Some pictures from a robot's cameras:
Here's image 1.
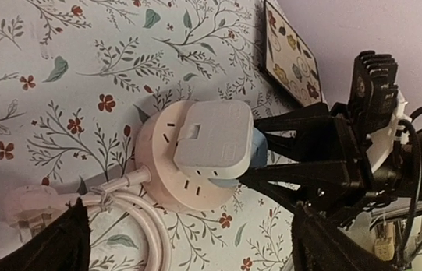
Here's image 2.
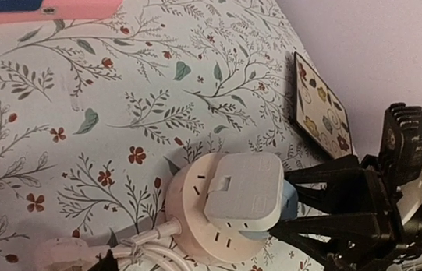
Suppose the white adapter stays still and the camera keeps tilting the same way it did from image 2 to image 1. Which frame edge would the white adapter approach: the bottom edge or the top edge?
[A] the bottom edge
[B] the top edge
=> [B] the top edge
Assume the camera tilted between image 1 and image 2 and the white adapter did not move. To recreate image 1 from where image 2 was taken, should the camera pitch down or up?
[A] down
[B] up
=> [A] down
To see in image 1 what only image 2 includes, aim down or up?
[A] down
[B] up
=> [B] up
